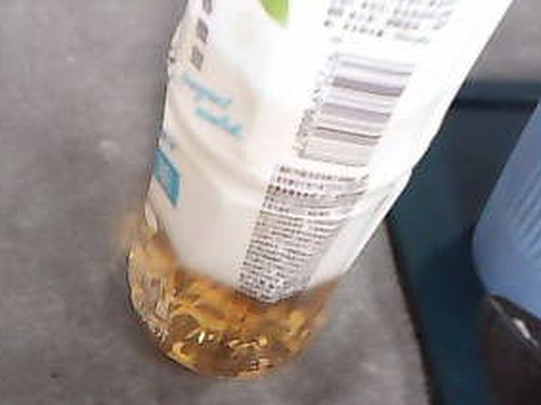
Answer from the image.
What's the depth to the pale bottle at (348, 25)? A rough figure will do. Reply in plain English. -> The pale bottle at (348, 25) sits about 6 in away.
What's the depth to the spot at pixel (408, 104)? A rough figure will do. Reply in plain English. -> The spot at pixel (408, 104) sits about 7 in away.
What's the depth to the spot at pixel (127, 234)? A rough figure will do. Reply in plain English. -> The spot at pixel (127, 234) sits about 11 in away.
